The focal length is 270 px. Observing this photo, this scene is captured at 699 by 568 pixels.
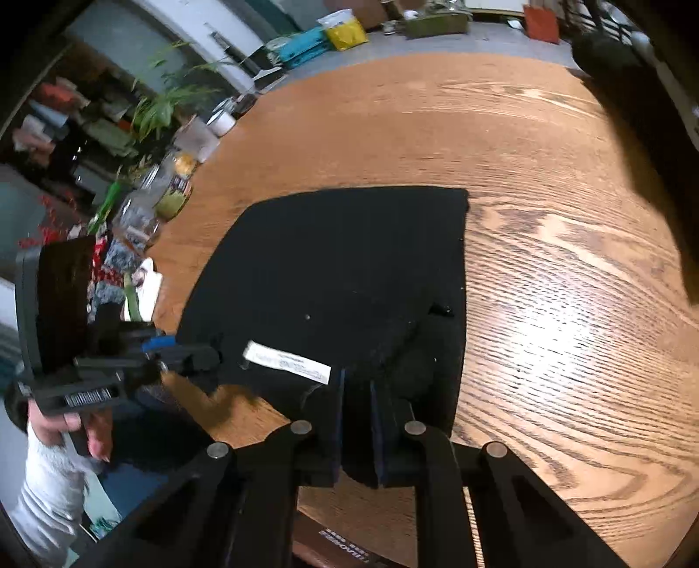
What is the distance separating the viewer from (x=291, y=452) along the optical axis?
6.5cm

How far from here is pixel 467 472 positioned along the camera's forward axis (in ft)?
0.20
